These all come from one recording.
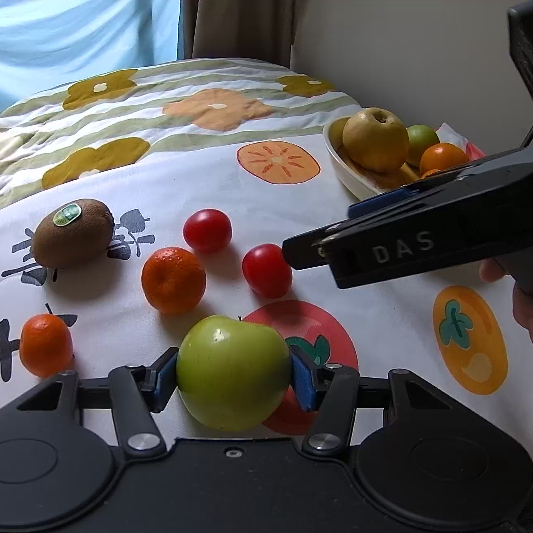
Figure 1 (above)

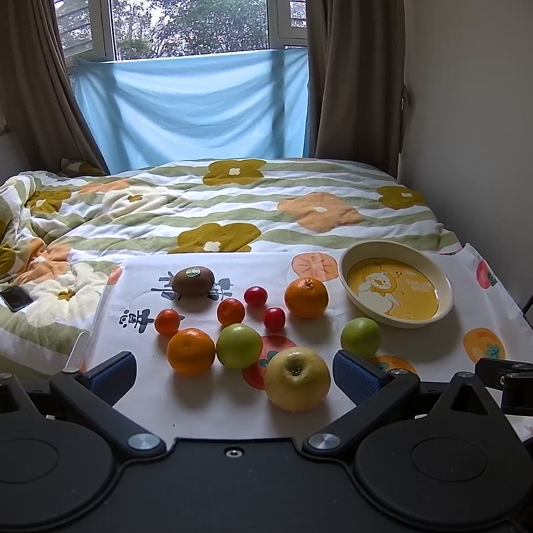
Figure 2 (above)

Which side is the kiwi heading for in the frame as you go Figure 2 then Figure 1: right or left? left
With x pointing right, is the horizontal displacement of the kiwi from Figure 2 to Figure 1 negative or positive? negative
